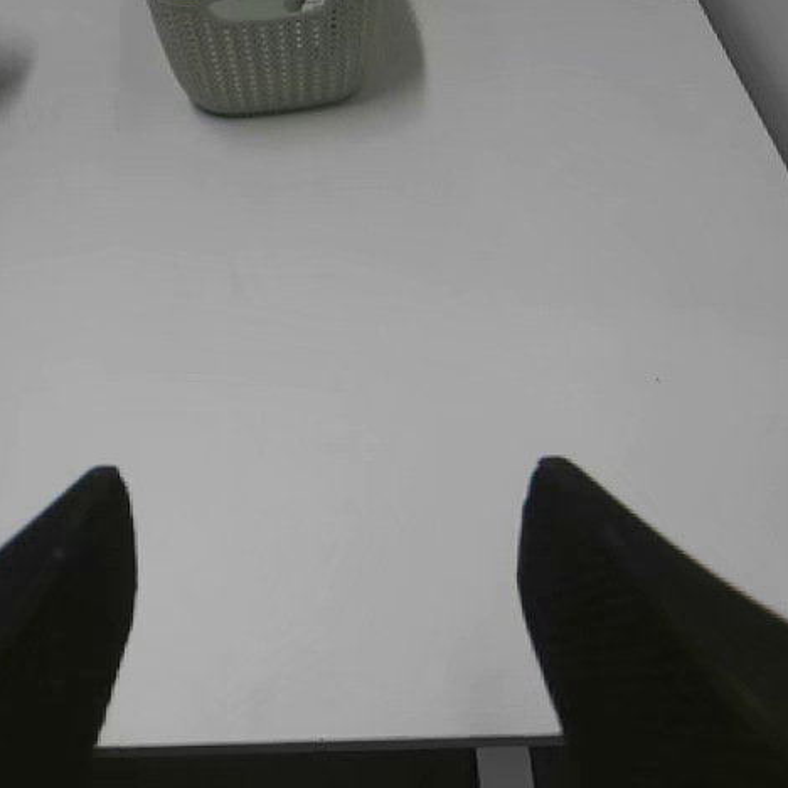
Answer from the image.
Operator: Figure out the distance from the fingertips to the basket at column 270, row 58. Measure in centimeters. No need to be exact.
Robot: 43
